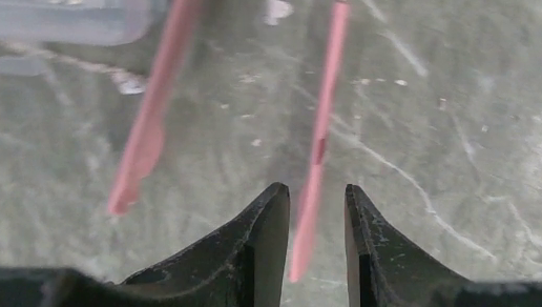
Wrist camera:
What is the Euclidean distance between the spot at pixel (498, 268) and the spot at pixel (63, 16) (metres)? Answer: 0.224
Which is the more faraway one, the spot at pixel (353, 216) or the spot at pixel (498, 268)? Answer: spot at pixel (498, 268)
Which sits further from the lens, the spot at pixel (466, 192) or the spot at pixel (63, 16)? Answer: spot at pixel (466, 192)
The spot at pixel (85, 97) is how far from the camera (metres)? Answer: 0.236
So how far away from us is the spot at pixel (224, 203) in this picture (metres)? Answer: 0.243
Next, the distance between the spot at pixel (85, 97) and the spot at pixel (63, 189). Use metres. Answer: 0.060
